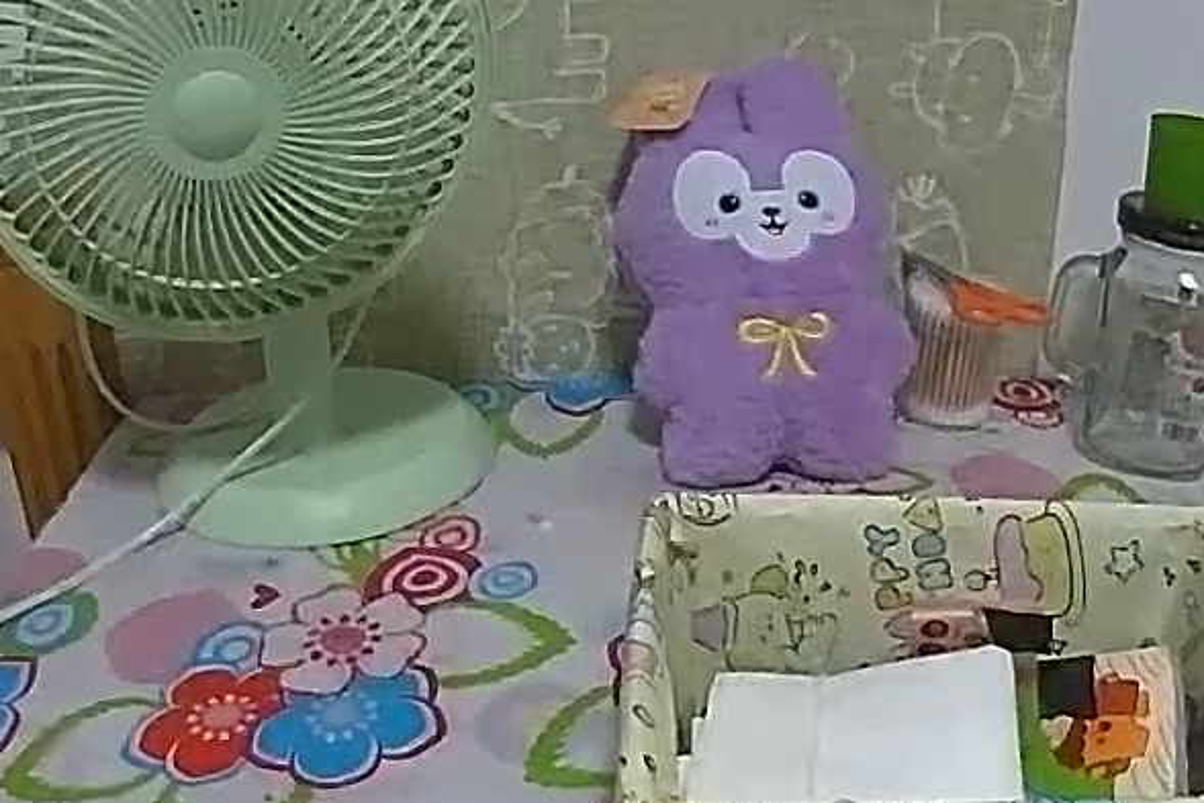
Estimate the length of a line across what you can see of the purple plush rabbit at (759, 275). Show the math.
True span ~ 12.6 cm
Opposite edges: (642, 292), (891, 258)
Span in pixels = sqrt((891 - 642)**2 + (292 - 258)**2) = 251 px
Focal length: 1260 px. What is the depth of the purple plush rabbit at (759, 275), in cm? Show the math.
Depth = focal length * true span / span in pixels = 1260 * 12.6 / 251 = 63.3 cm
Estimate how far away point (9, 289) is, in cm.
61.4
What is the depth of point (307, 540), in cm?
56.1
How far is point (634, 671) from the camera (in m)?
0.32
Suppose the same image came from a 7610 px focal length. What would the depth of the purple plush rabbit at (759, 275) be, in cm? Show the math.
Depth = focal length * true span / span in pixels = 7610 * 12.6 / 251 = 382.0 cm
